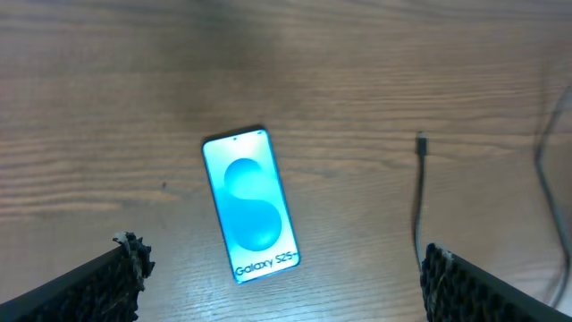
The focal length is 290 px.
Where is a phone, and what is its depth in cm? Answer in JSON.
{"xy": [255, 222], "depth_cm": 31.8}
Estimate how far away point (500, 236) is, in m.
0.384
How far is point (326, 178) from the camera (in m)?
0.347
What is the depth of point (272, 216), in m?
0.322
